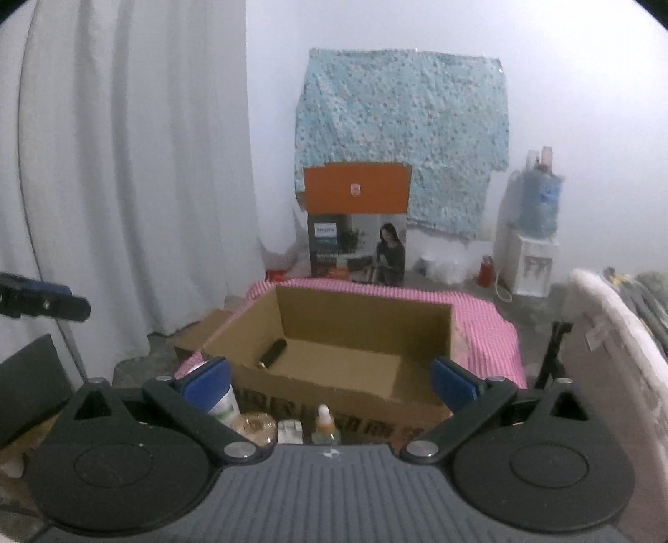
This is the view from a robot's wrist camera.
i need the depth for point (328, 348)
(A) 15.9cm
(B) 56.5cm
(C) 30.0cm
B
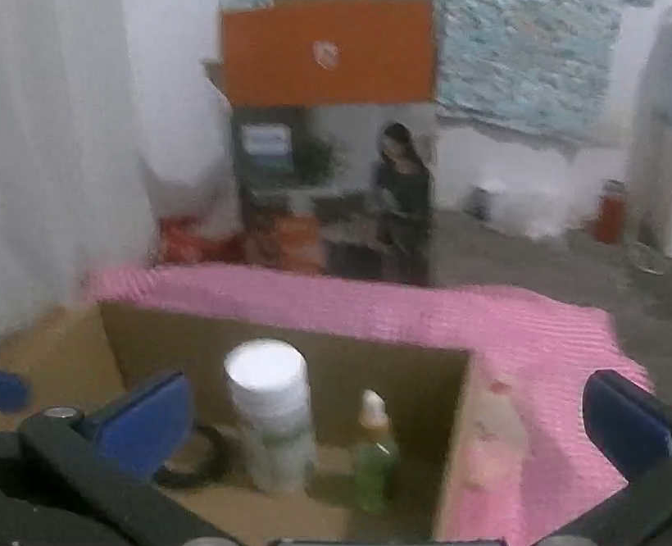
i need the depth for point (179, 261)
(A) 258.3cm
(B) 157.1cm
B
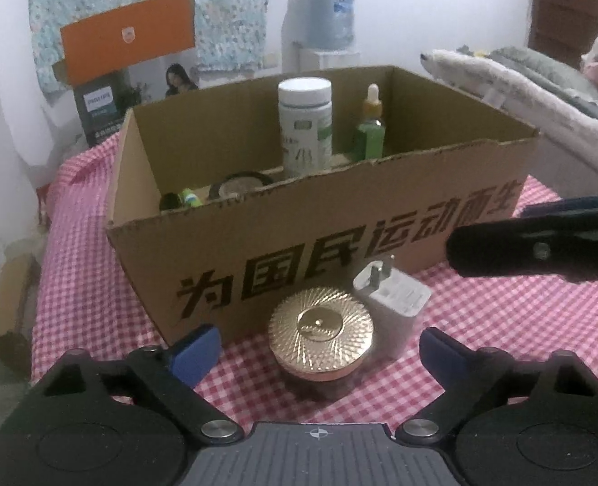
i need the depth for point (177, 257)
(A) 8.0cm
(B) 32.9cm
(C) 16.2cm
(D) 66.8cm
C
